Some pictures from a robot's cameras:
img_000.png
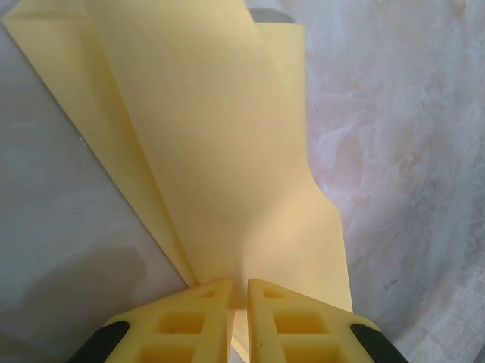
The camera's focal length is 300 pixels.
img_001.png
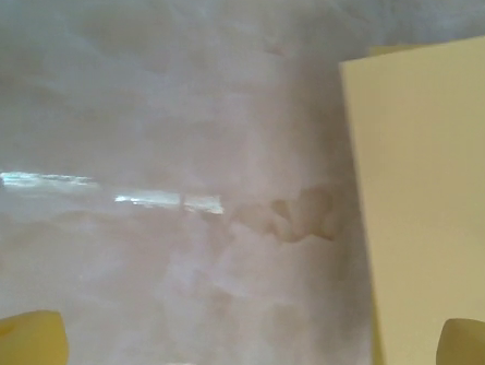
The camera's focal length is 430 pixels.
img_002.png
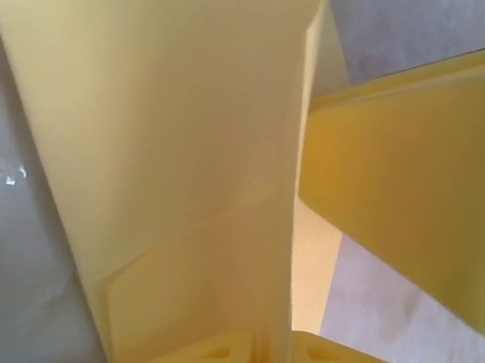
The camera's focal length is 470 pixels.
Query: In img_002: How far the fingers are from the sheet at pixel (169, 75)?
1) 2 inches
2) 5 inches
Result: 1
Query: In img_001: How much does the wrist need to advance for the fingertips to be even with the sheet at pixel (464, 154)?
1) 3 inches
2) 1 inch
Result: 1
